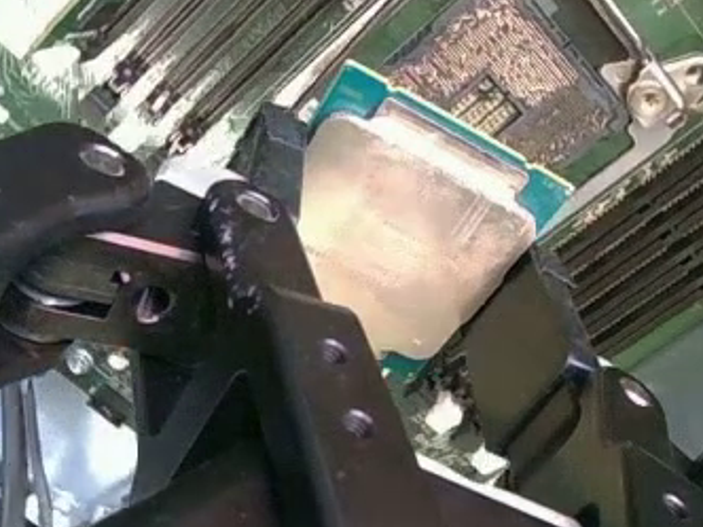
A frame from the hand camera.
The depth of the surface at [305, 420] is 3 in.
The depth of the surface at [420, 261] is 6 in.
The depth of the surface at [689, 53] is 8 in.
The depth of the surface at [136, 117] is 8 in.
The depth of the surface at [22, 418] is 9 in.
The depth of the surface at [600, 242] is 9 in.
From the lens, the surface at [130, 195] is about 4 in away.
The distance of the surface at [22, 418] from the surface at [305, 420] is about 7 in.
